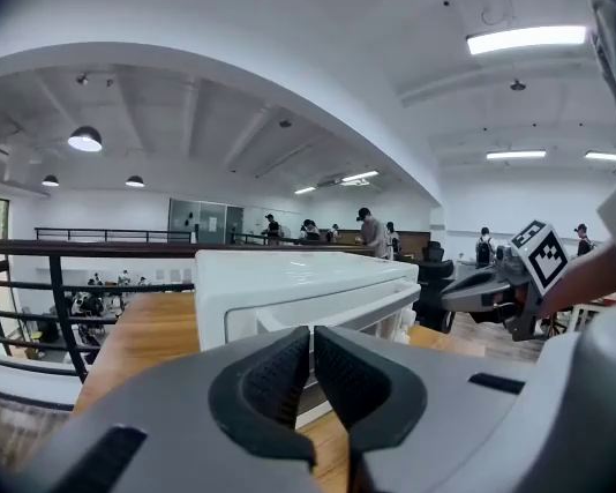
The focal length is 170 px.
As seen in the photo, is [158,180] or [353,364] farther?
[158,180]

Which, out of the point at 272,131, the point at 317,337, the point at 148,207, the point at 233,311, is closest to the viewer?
the point at 317,337

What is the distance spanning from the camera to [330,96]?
131.1 centimetres

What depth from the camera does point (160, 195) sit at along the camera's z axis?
424.4 centimetres

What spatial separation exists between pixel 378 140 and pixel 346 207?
3.785 meters

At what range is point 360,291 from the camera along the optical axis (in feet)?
0.790

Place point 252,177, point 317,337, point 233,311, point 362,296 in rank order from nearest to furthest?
point 317,337 < point 233,311 < point 362,296 < point 252,177

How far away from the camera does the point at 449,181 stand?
373.2 cm

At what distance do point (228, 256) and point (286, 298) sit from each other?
176mm

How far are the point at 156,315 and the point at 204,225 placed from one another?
5.581 meters

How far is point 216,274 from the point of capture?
0.181 m

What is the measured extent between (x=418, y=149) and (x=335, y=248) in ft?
9.866

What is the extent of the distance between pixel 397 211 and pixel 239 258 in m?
5.421

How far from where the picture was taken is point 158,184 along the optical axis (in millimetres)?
4099

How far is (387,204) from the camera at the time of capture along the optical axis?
16.537 ft

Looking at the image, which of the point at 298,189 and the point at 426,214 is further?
the point at 298,189

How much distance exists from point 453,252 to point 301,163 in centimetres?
491.2

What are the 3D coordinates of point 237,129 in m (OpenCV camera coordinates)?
(-1.709, -2.795, 3.535)

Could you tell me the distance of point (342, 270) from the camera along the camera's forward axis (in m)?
0.261

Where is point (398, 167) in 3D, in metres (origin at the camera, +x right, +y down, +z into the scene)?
(1.365, -1.176, 2.313)

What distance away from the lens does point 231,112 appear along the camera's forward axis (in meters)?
2.911

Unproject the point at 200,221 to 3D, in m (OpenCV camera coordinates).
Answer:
(-3.506, -0.809, 5.113)
